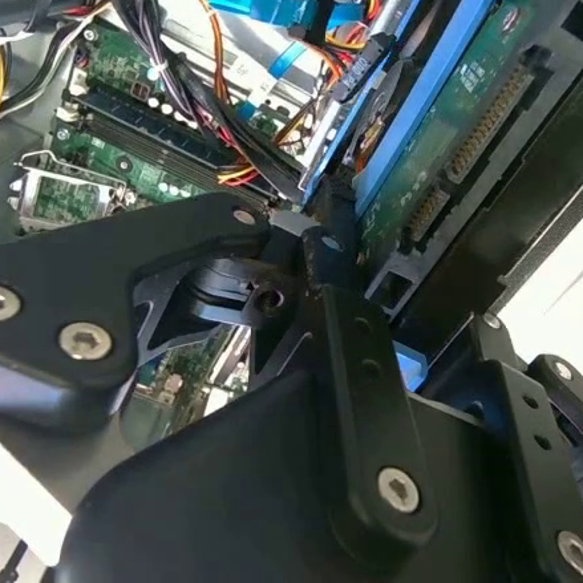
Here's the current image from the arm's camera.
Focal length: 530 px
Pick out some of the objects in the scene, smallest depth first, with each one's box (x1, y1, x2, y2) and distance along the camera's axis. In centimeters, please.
- green motherboard: [85, 24, 165, 102]; 32.9 cm
- green motherboard: [50, 124, 205, 203]; 37.1 cm
- green motherboard: [121, 327, 247, 450]; 44.2 cm

